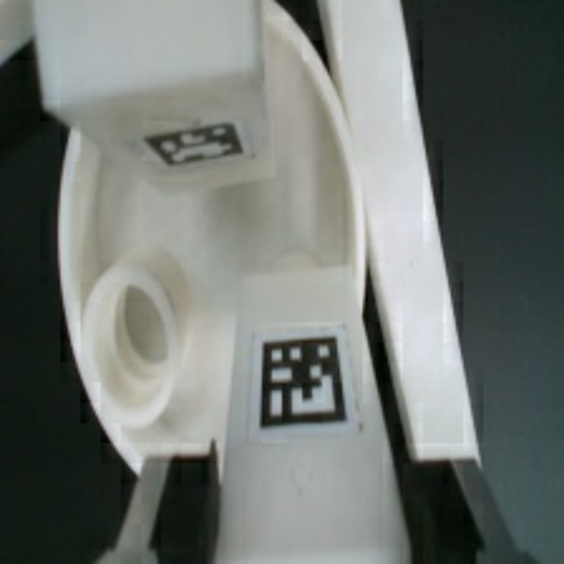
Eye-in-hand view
(1) In terms of distance to the camera, which is greater: the spot at (215, 91) or the spot at (61, 333)? Answer in JSON.
Solution: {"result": "spot at (61, 333)"}
(2) Given 6.8 centimeters, is the spot at (467, 69) nearer the camera than that? Answer in JSON.
Solution: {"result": false}
(3) Estimate the distance from the camera to the spot at (112, 260). (Unit: cm) Answer in JSON.
Solution: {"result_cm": 15.3}
(4) Depth reading at the spot at (434, 187), in cm? Answer in JSON.
Solution: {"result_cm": 15.5}
(5) What's the distance from my viewpoint to the spot at (273, 202), in cm? Answer in JSON.
Solution: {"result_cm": 15.1}
